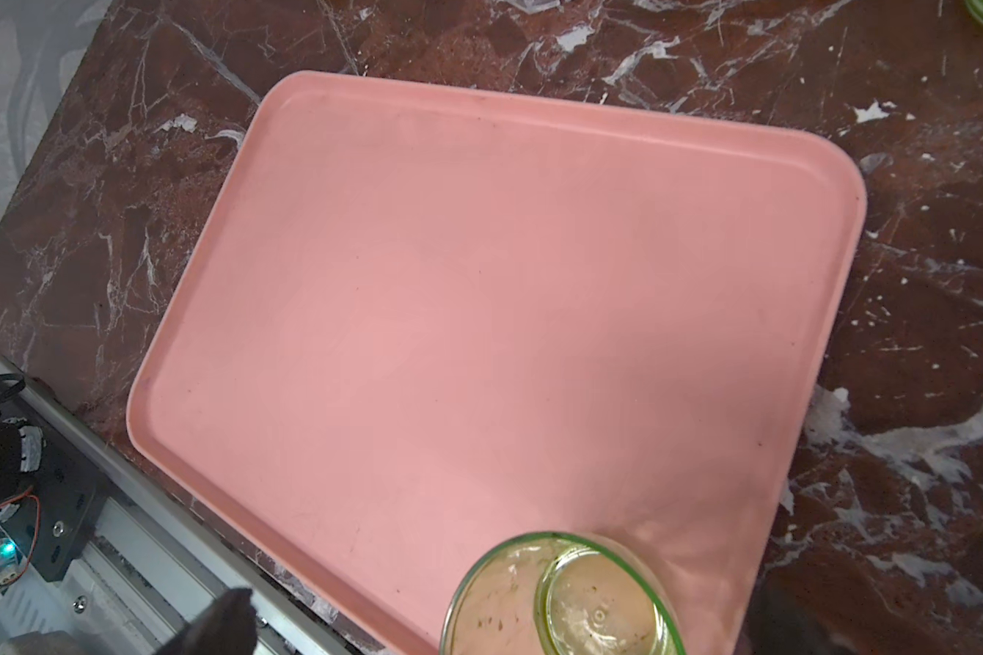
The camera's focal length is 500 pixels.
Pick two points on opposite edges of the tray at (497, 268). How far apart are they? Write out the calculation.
True size: about 27.4 cm
Edges: (397, 650), (556, 101)
Size in the image = sqrt((556 - 397)^2 + (650 - 101)^2) = 572 px
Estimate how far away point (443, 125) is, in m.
0.312
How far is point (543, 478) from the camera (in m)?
0.234
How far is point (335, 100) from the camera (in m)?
0.355
